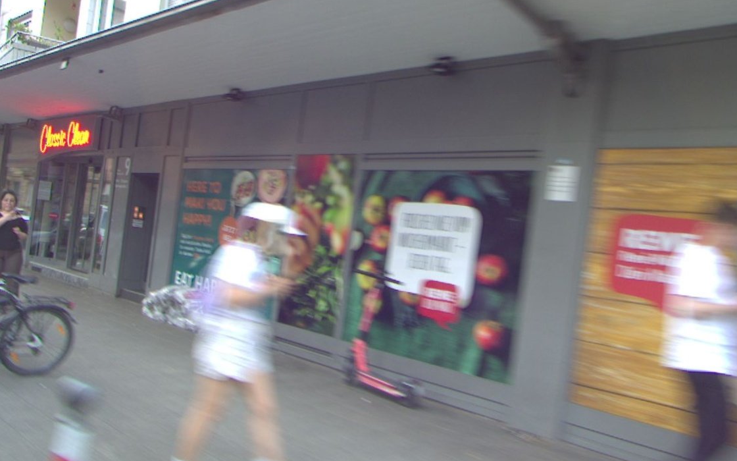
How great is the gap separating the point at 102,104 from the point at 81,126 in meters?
1.34

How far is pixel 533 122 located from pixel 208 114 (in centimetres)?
575

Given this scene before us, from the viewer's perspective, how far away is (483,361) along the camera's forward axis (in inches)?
242

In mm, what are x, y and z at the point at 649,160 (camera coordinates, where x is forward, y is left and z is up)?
(5399, -2302, 549)

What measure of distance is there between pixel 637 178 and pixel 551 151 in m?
0.79

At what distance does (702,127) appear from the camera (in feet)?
16.9

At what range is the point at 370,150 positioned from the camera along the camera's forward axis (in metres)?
7.59

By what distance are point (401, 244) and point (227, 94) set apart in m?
3.85

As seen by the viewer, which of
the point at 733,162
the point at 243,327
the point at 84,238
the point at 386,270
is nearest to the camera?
the point at 243,327

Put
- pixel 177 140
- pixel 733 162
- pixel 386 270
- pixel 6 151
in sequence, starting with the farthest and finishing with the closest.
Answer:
pixel 6 151 → pixel 177 140 → pixel 386 270 → pixel 733 162

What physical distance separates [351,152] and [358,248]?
1.13 meters

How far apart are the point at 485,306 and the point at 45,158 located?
12014 millimetres

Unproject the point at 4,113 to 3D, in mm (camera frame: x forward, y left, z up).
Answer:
(15295, 8549, 2629)

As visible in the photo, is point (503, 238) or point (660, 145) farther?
point (503, 238)

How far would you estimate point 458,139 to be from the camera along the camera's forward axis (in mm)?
6714

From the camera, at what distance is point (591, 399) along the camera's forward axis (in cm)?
548

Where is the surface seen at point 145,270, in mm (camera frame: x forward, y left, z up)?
(12068, 4173, -718)

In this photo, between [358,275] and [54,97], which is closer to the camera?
[358,275]

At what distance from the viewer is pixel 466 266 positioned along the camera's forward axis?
6481mm

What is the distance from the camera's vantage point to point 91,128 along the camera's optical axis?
12960 mm

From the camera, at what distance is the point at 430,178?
6946 millimetres

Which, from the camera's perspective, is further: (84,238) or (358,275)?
(84,238)

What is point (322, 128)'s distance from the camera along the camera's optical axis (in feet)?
27.0
